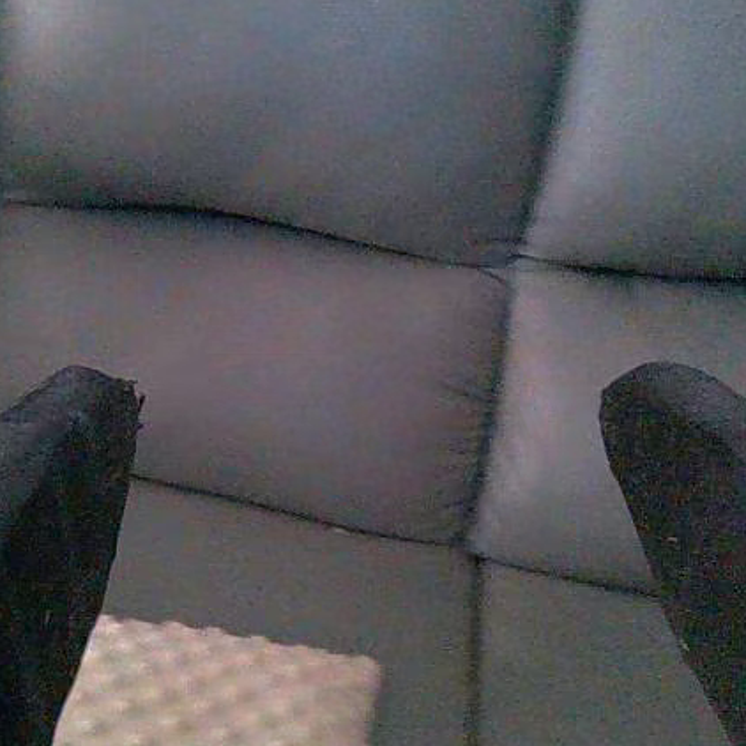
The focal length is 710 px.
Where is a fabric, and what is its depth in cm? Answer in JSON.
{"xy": [327, 80], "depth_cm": 60.0}
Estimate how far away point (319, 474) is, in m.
0.654
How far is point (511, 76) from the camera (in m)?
0.590
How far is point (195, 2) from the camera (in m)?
0.597
